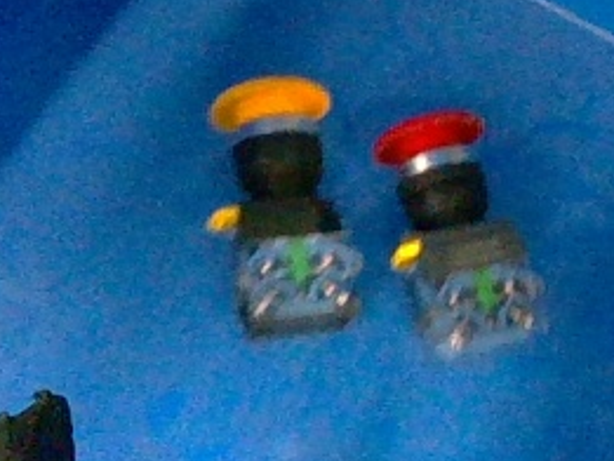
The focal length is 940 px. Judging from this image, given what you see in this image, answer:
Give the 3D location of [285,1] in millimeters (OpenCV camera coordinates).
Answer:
(-8, -89, 367)

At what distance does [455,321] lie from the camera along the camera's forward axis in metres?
0.31

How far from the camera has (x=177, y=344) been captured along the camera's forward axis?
0.31 meters

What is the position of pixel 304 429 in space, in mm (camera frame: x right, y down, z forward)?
(0, 63, 299)

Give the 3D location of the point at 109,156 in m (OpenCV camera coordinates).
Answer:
(-0.067, -0.026, 0.331)

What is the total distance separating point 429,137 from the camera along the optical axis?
329 millimetres

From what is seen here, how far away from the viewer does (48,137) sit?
1.090ft

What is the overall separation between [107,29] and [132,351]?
0.12 meters

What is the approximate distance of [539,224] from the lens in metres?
0.34

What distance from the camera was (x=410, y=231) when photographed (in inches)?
12.87

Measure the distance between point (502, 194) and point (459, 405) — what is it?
0.08 m

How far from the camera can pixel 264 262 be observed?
11.86 inches

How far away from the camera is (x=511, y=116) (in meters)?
0.36

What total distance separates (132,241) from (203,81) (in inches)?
2.66

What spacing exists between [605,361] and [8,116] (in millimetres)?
222

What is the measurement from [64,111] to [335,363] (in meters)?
0.13

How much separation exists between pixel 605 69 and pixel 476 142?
69 mm

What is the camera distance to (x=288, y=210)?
30.8cm
